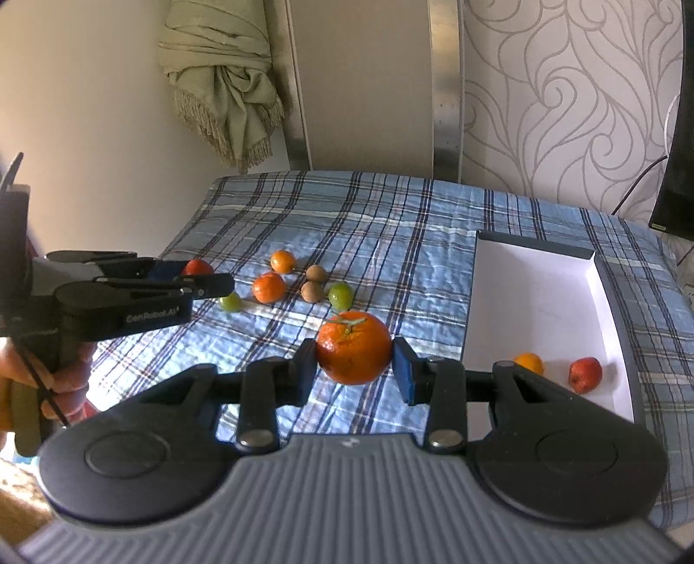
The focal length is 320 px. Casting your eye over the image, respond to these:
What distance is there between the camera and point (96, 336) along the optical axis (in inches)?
4.95

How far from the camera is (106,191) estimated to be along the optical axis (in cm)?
46.5

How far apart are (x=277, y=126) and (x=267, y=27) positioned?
24.4 cm

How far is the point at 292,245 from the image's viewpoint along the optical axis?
0.473 m

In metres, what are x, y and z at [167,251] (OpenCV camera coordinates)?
(-0.336, -0.027, 0.517)

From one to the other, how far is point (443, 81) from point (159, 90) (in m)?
0.570

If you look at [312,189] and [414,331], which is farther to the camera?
[312,189]

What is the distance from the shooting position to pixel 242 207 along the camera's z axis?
0.589 metres

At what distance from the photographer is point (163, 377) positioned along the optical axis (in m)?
0.286

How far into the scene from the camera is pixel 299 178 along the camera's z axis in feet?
1.952

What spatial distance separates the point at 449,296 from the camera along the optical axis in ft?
1.185

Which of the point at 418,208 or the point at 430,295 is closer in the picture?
the point at 430,295

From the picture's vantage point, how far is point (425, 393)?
0.301 ft

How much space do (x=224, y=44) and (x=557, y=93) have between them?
2.160ft

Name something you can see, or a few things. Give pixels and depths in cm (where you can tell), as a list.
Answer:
- white tray (538, 299): 33.6 cm
- red apple (198, 267)
- large orange (354, 348): 13.1 cm
- small red fruit (585, 375): 21.9 cm

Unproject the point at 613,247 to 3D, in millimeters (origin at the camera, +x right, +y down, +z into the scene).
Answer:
(426, -31, 396)

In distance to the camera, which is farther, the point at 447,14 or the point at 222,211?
the point at 222,211
